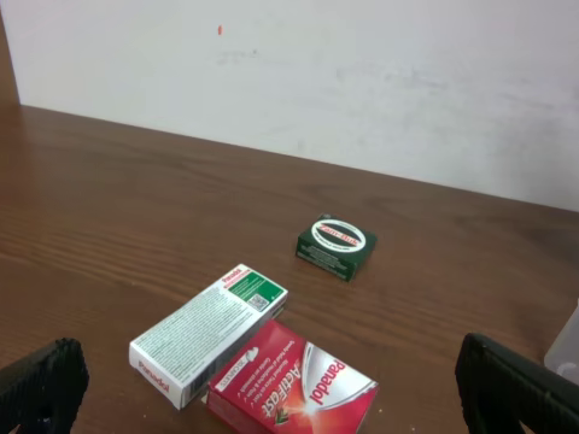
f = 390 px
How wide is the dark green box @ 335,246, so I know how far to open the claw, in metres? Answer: Approx. 0.065 metres
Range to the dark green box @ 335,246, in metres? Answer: Approx. 0.383 metres
